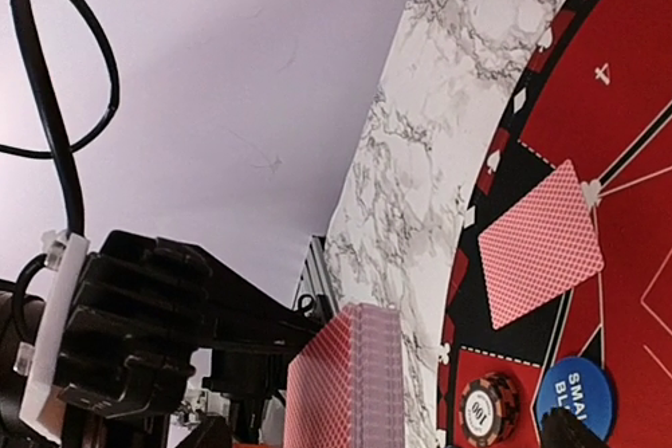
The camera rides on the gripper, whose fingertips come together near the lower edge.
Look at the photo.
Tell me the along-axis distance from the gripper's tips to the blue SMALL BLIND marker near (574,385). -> 74 mm
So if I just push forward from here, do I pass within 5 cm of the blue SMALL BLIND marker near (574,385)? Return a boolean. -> false
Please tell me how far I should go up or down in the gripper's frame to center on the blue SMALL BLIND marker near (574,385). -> 70 mm down
